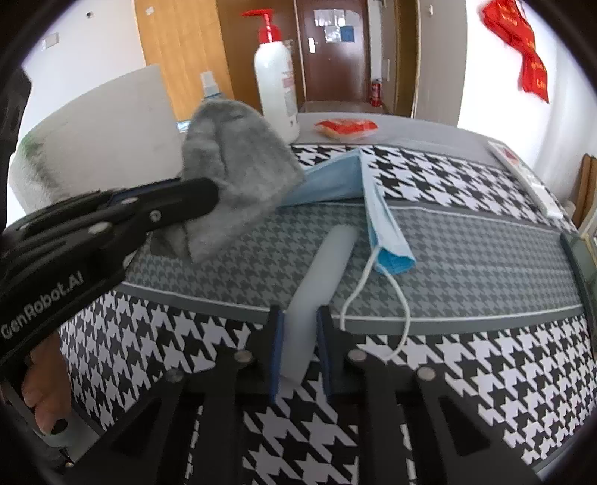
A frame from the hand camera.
What depth would a depth sensor at the camera report for the spot at [330, 409]?
a) 51 millimeters b) 158 millimeters c) 90 millimeters
-> c)
What depth would a depth sensor at the camera report for the spot at [119, 264]?
a) 63 millimeters b) 39 millimeters
-> a)
What depth would a depth sensor at the camera report for the spot at [276, 295]?
a) 91 millimeters b) 133 millimeters
-> b)
What depth would a depth sensor at the camera report for the spot at [203, 316]?
a) 192 millimeters b) 127 millimeters
-> b)
